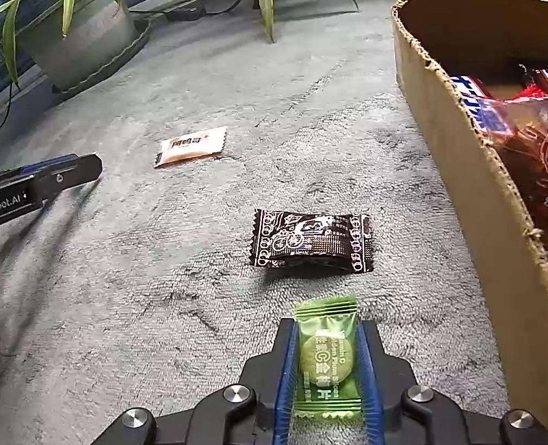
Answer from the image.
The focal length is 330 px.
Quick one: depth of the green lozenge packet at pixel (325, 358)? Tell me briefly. About 4.6 inches.
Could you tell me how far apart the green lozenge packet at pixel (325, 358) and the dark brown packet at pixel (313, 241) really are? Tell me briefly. Roughly 1.9 inches.
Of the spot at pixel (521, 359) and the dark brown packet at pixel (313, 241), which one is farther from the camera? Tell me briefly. The farther one is the dark brown packet at pixel (313, 241).
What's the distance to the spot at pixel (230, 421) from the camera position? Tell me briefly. Roughly 2.7 inches.
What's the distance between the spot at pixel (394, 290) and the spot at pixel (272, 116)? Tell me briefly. My estimate is 5.2 inches.
